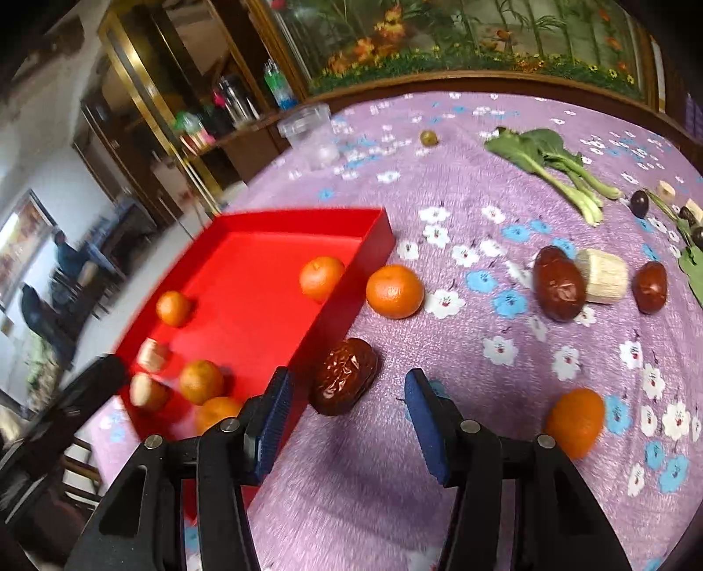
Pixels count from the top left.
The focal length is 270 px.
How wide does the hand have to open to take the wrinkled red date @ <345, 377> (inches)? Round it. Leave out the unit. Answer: 1
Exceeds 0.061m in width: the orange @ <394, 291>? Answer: Nope.
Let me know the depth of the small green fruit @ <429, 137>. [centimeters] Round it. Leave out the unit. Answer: 28
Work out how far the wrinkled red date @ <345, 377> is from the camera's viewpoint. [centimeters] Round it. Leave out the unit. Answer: 13
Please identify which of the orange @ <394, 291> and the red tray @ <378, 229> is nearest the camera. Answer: orange
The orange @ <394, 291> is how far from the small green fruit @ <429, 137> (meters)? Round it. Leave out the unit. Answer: 0.26
